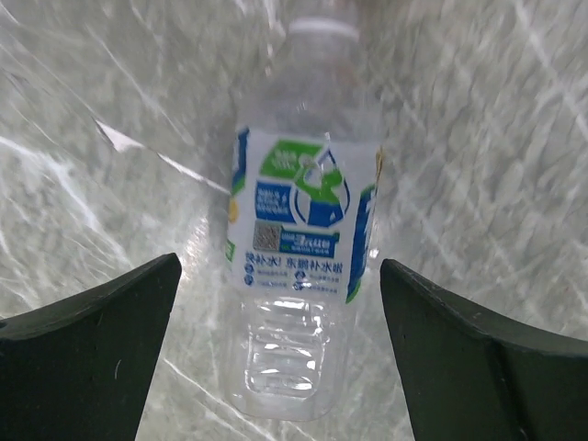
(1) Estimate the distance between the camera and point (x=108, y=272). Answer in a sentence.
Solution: The distance between the lens and point (x=108, y=272) is 0.219 m.
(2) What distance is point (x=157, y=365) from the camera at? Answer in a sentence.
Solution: From where the picture was taken, point (x=157, y=365) is about 0.237 m away.
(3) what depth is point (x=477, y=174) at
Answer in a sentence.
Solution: The camera is separated from point (x=477, y=174) by 0.210 m.
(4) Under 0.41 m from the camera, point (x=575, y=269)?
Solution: Yes
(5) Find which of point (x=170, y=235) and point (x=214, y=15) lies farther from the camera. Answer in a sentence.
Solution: Of point (x=170, y=235) and point (x=214, y=15), the one with the larger depth is point (x=170, y=235).
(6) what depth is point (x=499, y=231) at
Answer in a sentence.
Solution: The camera's distance to point (x=499, y=231) comes out to 0.220 m.
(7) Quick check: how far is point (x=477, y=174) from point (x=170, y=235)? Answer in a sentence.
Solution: Taking depth into account, point (x=477, y=174) and point (x=170, y=235) are 0.185 m apart.
